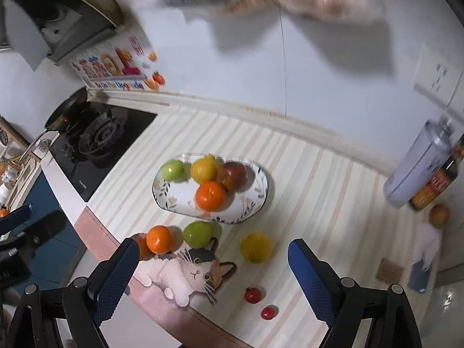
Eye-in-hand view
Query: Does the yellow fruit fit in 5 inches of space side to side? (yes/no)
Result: Yes
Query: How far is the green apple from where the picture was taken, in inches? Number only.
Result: 17.9
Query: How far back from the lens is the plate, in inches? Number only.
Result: 15.8
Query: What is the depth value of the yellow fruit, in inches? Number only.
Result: 13.1
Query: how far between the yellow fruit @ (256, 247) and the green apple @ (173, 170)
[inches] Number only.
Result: 9.9
